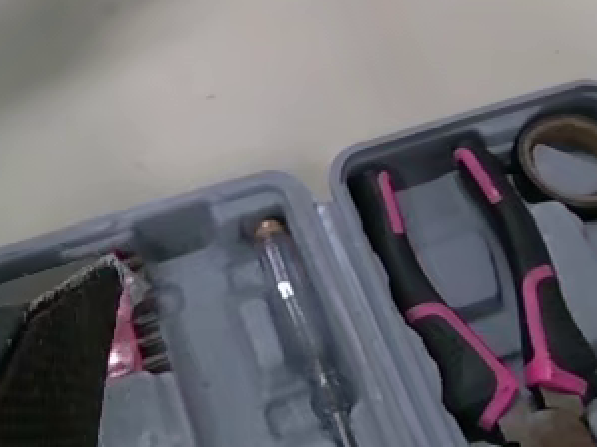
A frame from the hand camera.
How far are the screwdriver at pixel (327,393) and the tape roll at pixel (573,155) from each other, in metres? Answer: 0.133 metres
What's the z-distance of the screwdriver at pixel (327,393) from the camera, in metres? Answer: 0.248 metres
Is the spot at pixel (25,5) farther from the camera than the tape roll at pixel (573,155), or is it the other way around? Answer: the spot at pixel (25,5)
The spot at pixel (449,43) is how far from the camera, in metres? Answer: 0.341 metres
